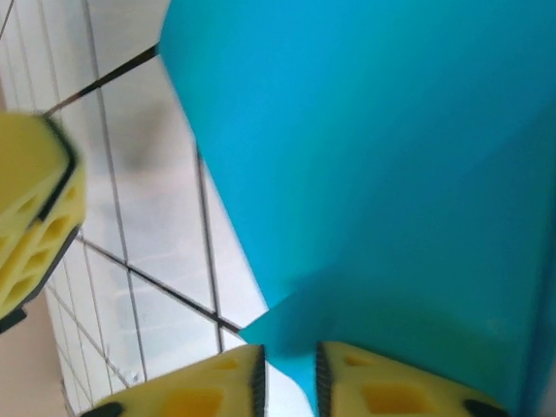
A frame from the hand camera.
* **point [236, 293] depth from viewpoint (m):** 0.129
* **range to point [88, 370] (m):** 0.387
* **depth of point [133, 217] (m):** 0.196
